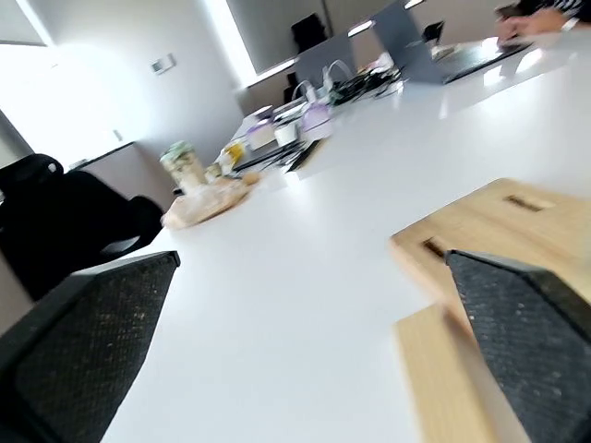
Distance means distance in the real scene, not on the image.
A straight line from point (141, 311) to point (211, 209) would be 583 millimeters long.
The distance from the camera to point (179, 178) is 713 millimeters.
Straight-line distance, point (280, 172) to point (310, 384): 601 millimeters.
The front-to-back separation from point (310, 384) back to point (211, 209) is 416 millimeters.
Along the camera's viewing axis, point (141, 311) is 76 millimeters out.
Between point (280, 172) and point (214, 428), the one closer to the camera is point (214, 428).
